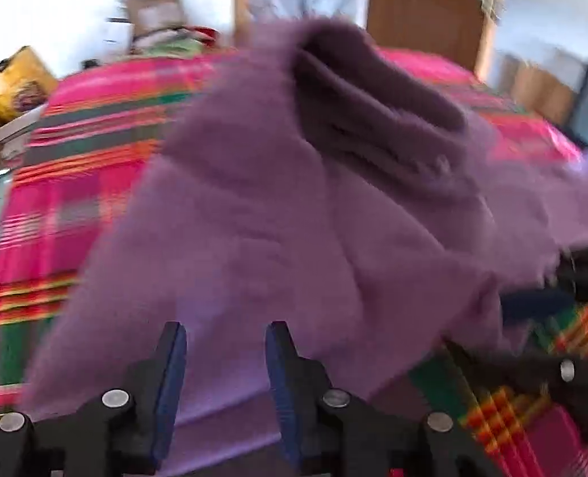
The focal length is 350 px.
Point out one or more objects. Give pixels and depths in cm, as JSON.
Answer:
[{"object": "yellow box", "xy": [20, 80], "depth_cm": 79.9}]

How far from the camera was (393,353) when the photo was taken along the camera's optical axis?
0.474ft

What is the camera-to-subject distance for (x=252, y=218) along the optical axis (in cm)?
15.5

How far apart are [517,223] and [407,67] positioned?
0.428 meters

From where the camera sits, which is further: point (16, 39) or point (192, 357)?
point (16, 39)

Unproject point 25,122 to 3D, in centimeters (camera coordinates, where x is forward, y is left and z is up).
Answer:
(87.3, 89.1, 40.8)

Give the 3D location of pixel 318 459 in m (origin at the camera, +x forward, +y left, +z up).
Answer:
(0.065, -0.007, -0.048)

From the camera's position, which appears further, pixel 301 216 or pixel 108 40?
pixel 108 40

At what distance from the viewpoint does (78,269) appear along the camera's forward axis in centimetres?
17.3

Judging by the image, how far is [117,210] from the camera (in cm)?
21.1

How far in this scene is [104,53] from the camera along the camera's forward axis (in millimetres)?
920

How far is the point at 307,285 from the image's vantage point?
145 mm

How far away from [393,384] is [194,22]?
4.508 ft

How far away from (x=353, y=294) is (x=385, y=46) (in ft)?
5.874

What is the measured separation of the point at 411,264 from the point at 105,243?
0.438ft

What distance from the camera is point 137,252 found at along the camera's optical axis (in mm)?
133

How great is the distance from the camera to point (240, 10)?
116.2 centimetres

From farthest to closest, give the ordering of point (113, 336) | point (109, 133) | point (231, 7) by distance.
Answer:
point (231, 7) > point (109, 133) > point (113, 336)
